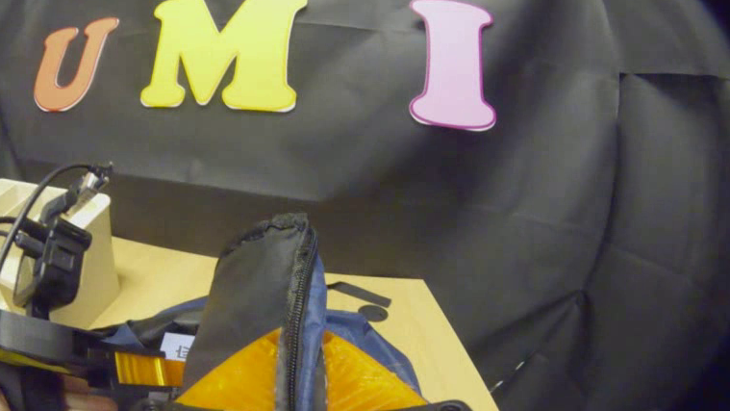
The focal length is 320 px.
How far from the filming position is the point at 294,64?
52.0 cm

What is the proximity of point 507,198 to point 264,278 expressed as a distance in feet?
1.860

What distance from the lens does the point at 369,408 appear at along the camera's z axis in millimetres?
75

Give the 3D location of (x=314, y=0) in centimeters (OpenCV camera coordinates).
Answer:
(-7.1, -45.3, 49.0)

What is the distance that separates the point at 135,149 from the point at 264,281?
1.978 ft

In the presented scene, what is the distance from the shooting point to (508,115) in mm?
549

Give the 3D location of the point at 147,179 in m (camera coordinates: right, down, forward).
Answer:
(-0.452, -0.070, 0.552)

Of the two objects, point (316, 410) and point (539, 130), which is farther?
point (539, 130)

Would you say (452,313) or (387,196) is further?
(452,313)

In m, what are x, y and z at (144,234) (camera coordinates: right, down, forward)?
(-0.499, 0.071, 0.595)

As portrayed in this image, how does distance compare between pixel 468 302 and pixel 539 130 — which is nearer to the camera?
pixel 539 130

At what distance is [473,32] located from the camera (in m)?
0.496

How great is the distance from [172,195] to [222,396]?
61.6cm

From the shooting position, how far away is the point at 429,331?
1.664 ft

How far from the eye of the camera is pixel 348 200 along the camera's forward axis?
1.950 feet

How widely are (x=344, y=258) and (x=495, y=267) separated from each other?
13.24 inches

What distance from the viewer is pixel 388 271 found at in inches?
25.71

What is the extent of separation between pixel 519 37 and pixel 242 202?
2.249 feet

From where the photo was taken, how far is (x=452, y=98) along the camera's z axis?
1.751 feet

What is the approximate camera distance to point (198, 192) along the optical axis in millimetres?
568

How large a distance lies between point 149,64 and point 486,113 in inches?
26.88
